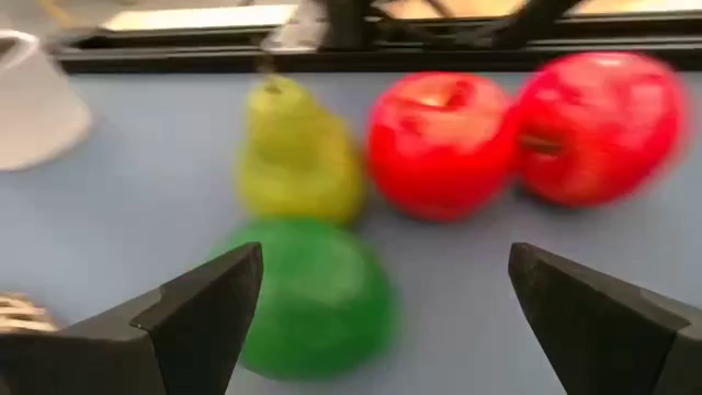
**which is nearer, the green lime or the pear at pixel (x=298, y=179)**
The green lime

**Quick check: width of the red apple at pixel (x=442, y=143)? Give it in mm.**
71 millimeters

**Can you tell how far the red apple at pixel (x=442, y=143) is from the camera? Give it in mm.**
161 millimeters

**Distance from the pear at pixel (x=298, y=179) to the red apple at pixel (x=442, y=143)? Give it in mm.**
70 millimeters

